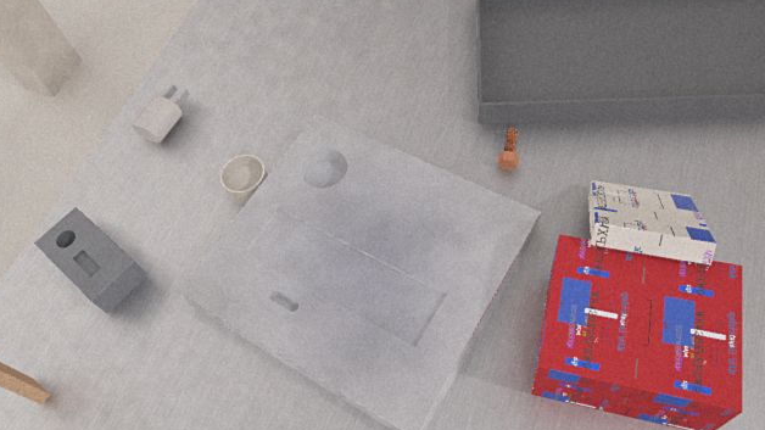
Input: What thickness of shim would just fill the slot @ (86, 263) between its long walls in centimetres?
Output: 0.8
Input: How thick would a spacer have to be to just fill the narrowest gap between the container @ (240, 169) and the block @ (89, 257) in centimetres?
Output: 7.7
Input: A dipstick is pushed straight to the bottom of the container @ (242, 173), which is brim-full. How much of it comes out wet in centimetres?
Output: 1.2
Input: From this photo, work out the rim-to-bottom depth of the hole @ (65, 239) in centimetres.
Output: 1.2
